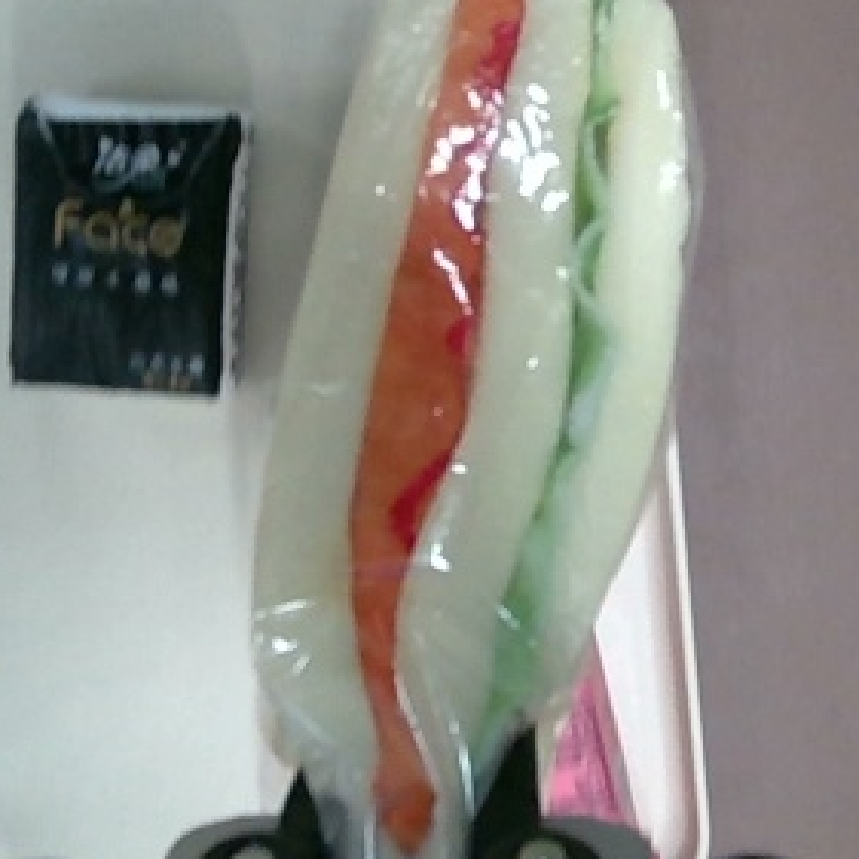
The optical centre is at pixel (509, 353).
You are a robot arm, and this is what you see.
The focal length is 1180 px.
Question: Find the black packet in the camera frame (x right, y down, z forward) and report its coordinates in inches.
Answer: -3.7, -1.0, 11.4

